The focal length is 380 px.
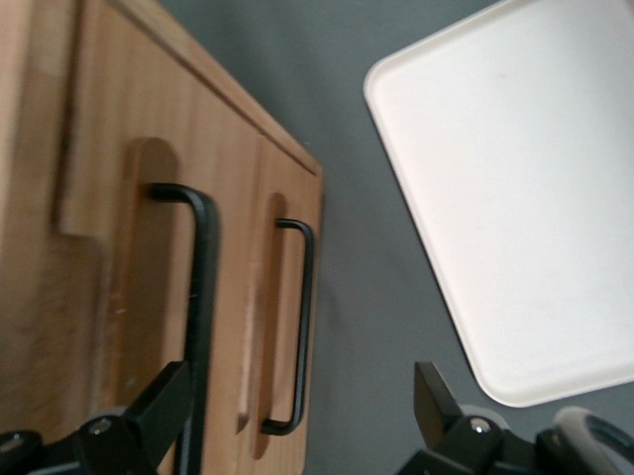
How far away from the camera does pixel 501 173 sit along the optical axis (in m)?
0.390

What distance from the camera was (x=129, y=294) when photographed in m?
0.161

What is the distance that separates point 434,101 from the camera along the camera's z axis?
41.4 cm

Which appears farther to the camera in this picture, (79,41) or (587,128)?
(587,128)

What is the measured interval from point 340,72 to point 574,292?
342 mm

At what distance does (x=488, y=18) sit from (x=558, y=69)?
3.60 inches

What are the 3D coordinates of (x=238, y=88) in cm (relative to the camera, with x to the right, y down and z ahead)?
(-5.6, -10.0, 25.4)

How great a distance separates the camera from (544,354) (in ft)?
1.201

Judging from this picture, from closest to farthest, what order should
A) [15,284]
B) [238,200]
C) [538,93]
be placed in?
[15,284]
[238,200]
[538,93]

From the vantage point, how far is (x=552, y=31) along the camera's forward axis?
0.387m

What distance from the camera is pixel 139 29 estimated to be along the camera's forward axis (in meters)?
0.165

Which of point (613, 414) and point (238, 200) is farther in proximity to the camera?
point (613, 414)

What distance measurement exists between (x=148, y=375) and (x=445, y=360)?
1.009 feet

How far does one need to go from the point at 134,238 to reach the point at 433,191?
31.9 cm

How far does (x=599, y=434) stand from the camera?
11.6cm

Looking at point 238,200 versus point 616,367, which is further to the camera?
point 616,367

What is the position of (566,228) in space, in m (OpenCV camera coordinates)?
(0.239, -0.010, 0.370)

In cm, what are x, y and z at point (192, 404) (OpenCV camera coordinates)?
(-4.9, 6.3, 14.4)

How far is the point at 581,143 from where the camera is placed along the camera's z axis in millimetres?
372

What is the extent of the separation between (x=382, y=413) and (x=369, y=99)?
1.135 ft

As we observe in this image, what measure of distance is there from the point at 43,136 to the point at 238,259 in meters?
0.148

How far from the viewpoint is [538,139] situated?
38.3cm

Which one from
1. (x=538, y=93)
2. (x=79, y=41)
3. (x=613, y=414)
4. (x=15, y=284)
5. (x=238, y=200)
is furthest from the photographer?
(x=538, y=93)
